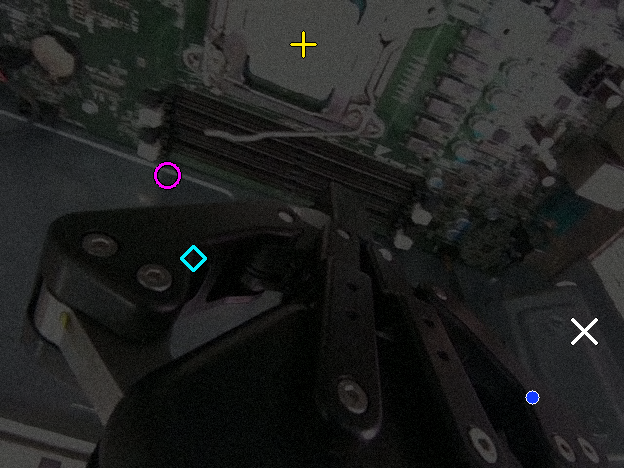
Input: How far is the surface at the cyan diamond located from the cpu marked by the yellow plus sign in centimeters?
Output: 12.3 cm
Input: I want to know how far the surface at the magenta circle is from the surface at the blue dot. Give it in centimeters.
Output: 20.0 cm
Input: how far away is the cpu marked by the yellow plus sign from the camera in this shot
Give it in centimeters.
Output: 16.8 cm
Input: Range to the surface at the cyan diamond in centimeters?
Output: 8.4 cm
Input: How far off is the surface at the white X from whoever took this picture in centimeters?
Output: 16.7 cm
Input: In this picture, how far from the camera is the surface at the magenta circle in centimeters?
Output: 22.0 cm
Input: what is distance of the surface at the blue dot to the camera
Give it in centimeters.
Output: 9.0 cm
